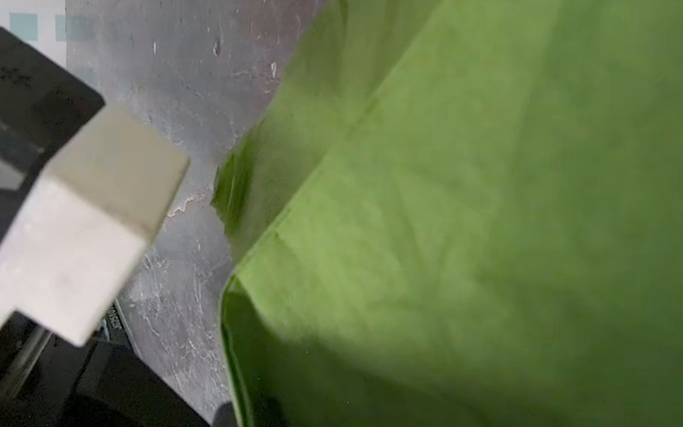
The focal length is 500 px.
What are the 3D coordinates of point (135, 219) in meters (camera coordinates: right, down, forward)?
(-0.033, 0.001, 0.075)

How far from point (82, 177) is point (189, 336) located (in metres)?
0.200

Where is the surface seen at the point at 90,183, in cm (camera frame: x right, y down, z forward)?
(-3.9, -0.4, 7.3)

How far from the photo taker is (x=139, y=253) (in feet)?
0.251

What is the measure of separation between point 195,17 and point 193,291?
122mm

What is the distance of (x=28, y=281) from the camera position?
0.250 ft

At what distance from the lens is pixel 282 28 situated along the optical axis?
15.6 cm

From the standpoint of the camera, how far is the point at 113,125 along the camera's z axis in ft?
0.285

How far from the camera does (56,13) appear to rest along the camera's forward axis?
0.533 meters

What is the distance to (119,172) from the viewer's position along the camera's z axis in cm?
7.9

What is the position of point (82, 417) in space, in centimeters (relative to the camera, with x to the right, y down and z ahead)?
(-6.6, 4.8, 12.5)

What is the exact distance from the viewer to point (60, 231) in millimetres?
73

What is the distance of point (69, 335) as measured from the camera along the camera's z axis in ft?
0.267

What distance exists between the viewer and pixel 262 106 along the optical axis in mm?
171

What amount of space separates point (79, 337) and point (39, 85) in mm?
42
